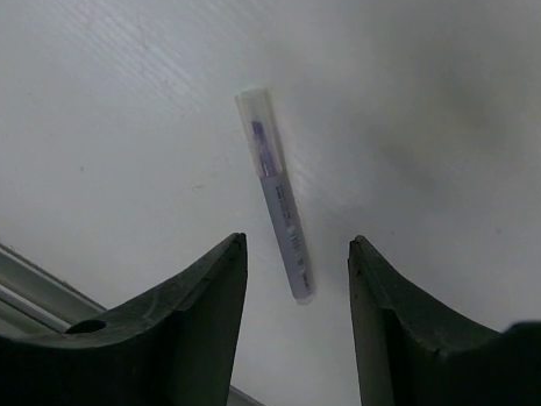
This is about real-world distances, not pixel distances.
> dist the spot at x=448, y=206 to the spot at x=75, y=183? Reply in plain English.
As the crow flies, the spot at x=448, y=206 to the spot at x=75, y=183 is 0.185 m.
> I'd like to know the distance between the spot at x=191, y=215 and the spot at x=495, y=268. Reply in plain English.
Straight-line distance, the spot at x=191, y=215 to the spot at x=495, y=268: 0.159 m.
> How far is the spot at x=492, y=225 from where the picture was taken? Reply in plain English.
In camera coordinates, the spot at x=492, y=225 has a depth of 0.215 m.
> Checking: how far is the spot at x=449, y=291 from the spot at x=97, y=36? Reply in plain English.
The spot at x=449, y=291 and the spot at x=97, y=36 sit about 0.211 m from each other.
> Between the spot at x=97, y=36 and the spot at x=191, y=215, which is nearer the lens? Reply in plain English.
Measured from the camera, the closer of the spot at x=191, y=215 and the spot at x=97, y=36 is the spot at x=97, y=36.
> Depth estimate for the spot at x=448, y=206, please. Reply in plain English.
Relative to the camera, the spot at x=448, y=206 sits at a depth of 0.213 m.
